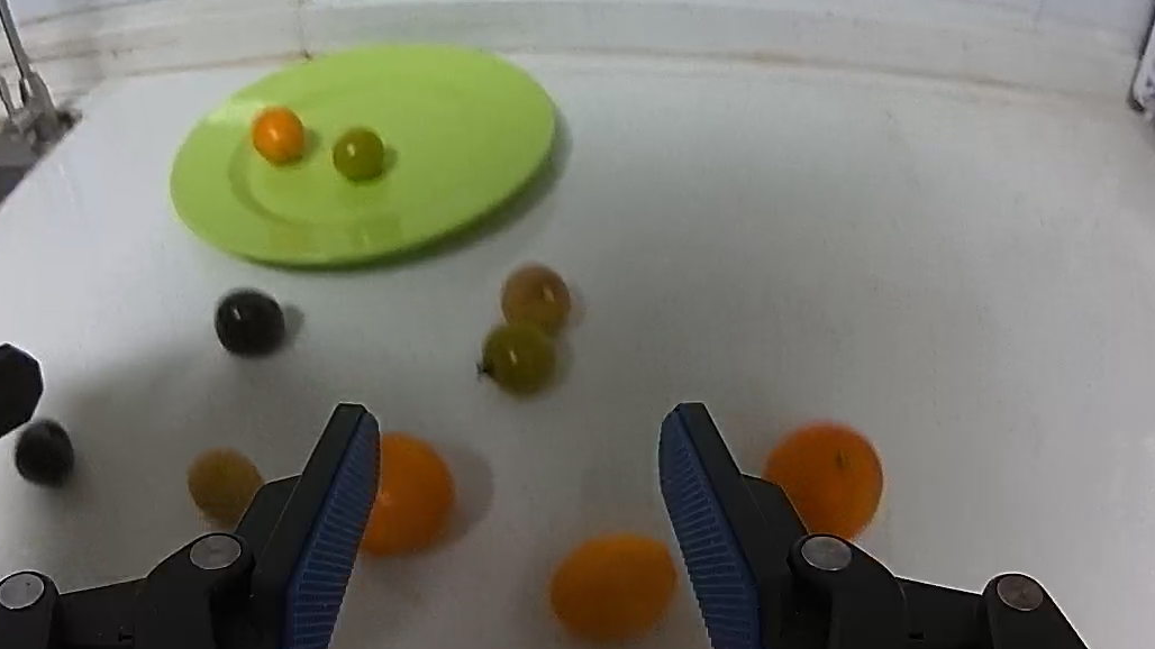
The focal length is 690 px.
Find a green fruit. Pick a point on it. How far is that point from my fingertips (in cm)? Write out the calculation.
Where the fingertips would meet: at (524, 424), depth ≈ 12.9 cm
Green fruit: at (518, 360), depth ≈ 24.8 cm
Forward = object depth − fingertip depth = 24.8 − 12.9 = 11.9 cm
Right of the fingertips ≈ -0.1 cm
Down from the fingertips ≈ 1.0 cm
Total distance = √(forward² + right² + down²) = √(11.9² + (-0.1)² + 1.0²) = 11.9 cm
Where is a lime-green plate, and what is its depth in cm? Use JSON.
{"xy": [462, 122], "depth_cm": 40.1}
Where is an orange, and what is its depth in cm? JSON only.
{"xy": [830, 472], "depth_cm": 19.0}
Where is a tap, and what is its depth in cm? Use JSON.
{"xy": [32, 117], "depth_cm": 44.3}
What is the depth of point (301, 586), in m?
0.071
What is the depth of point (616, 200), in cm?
35.3
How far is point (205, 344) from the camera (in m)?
0.285
